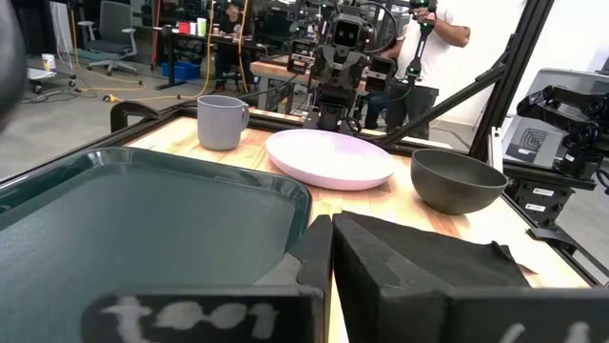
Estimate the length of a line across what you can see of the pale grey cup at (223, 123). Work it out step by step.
True span ≈ 11.3 cm
Edge pixels: (223, 96), (223, 150)
Span in pixels = 150 - 96 = 54 px
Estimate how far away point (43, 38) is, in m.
3.845
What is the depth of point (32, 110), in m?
2.943
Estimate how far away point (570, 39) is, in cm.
316.6
